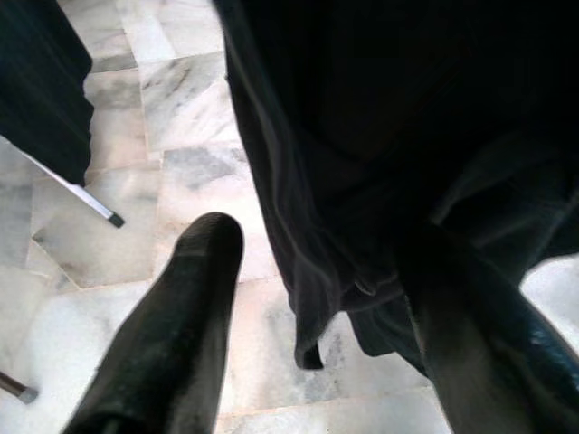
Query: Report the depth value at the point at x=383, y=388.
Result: Approx. 69.4 cm
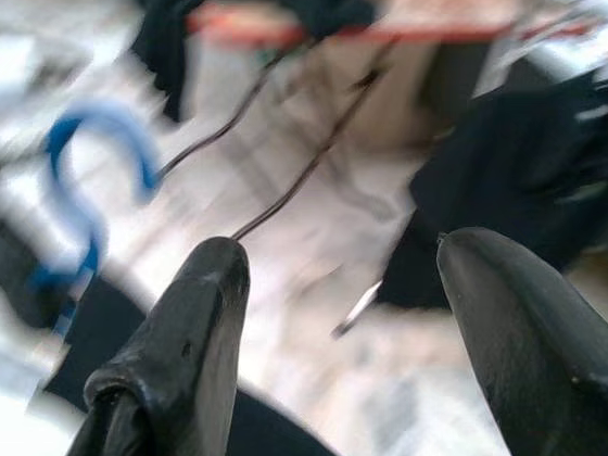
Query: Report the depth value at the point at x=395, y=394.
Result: Approx. 100.6 cm
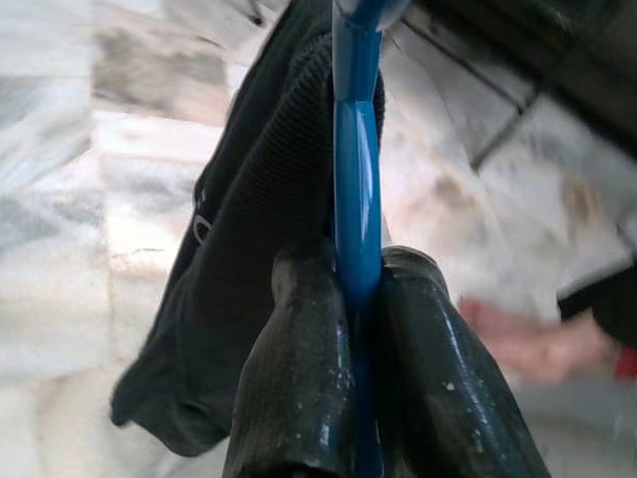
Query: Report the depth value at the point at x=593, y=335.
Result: Approx. 70.4 cm
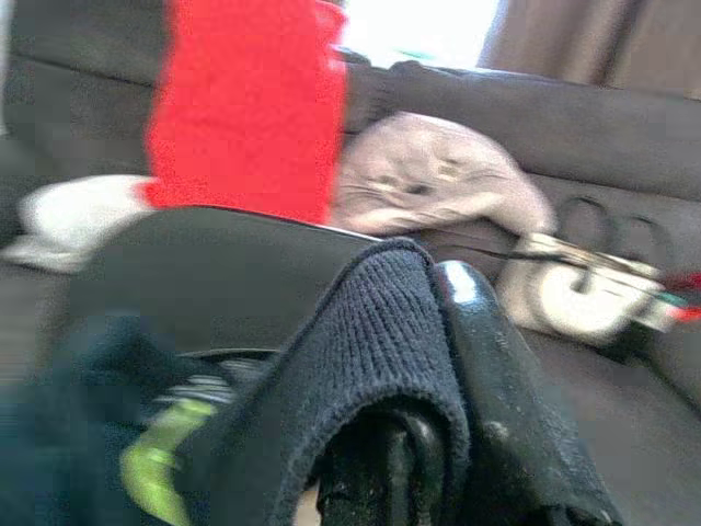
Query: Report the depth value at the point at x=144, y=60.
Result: Approx. 89.6 cm
